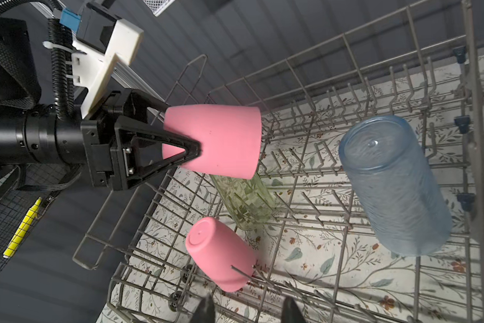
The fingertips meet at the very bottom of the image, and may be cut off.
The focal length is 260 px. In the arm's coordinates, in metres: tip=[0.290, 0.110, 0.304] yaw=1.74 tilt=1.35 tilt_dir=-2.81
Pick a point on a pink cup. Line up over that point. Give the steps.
Pink cup: at (219, 142)
Going straight down, the gripper lands: below the image
Gap right in the image ≈ -0.062 m
Gap up in the image ≈ 0.178 m
Image right, in the arm's axes = (cos(yaw), sin(yaw)) = (cos(1.74), sin(1.74)) = (-0.168, 0.986)
Image up, in the arm's axes = (-sin(yaw), cos(yaw)) = (-0.986, -0.168)
Move = gap right * image right + gap up * image up = -0.062 * (-0.168, 0.986) + 0.178 * (-0.986, -0.168) = (-0.165, -0.091) m
Target = tip + move = (0.290, 0.110) + (-0.165, -0.091) = (0.125, 0.019) m
Length of the move = sqrt((-0.165)^2 + (-0.091)^2) = 0.188 m
Already lined up (within 0.02 m)? 0.188 >= 0.02, so no
